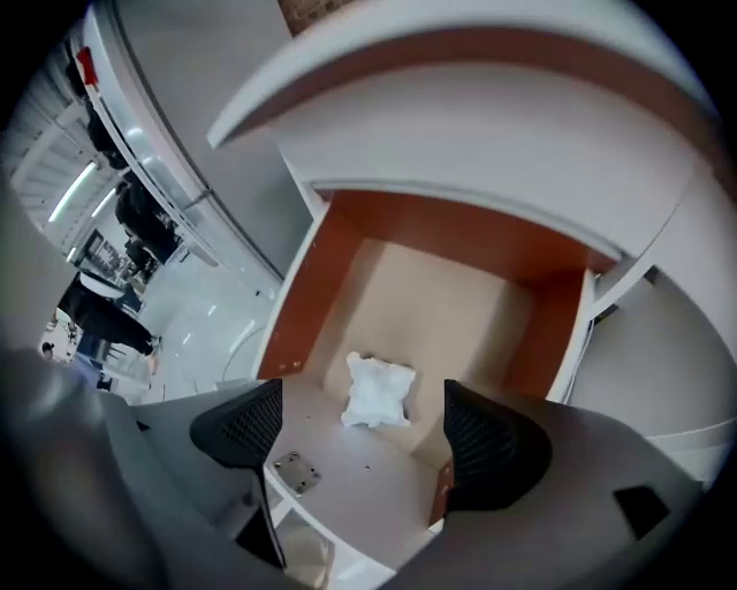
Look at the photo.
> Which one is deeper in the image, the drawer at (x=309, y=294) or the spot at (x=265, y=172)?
the spot at (x=265, y=172)
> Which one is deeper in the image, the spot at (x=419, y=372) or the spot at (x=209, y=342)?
the spot at (x=209, y=342)
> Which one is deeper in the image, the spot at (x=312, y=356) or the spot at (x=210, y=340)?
the spot at (x=210, y=340)
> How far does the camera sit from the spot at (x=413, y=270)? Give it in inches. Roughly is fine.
10 in
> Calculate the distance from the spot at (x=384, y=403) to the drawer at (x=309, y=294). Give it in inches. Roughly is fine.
7 in
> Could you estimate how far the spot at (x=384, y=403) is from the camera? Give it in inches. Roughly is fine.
8 in
